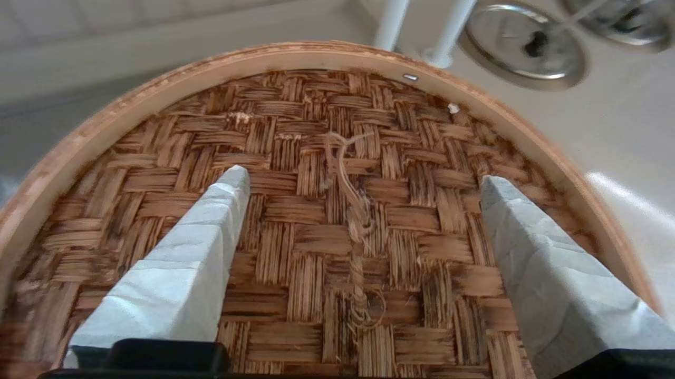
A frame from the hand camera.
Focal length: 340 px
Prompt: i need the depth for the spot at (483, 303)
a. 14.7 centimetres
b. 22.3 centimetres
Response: a

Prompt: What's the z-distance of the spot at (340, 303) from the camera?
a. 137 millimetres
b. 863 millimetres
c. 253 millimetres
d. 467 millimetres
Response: a

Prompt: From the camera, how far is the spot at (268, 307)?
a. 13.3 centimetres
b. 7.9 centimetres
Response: a

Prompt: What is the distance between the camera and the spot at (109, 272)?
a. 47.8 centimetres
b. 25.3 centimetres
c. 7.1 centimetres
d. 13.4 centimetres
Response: d

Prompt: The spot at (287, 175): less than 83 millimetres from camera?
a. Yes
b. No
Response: b

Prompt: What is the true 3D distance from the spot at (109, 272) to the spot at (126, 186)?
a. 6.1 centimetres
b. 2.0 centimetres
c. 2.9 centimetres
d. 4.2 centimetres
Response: d

